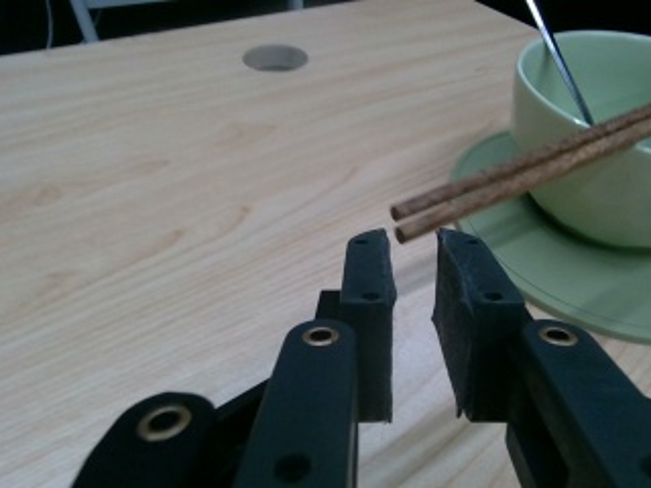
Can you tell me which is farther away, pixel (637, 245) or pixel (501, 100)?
pixel (501, 100)

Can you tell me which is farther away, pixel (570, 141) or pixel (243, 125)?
pixel (243, 125)

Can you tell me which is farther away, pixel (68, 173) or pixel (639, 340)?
pixel (68, 173)

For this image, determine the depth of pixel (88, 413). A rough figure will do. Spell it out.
fifteen centimetres

